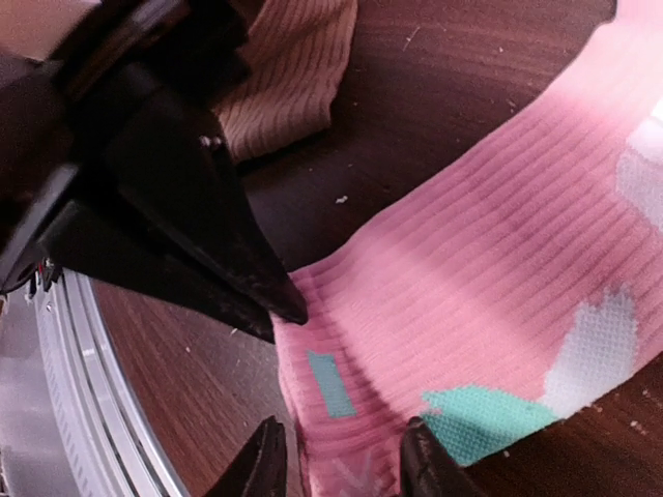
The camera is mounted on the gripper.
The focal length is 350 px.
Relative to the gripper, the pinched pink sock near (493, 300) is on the right.
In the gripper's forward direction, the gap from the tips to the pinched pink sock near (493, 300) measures 1.4 cm.
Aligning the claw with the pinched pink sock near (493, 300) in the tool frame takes 4.2 cm right and 3.7 cm up.
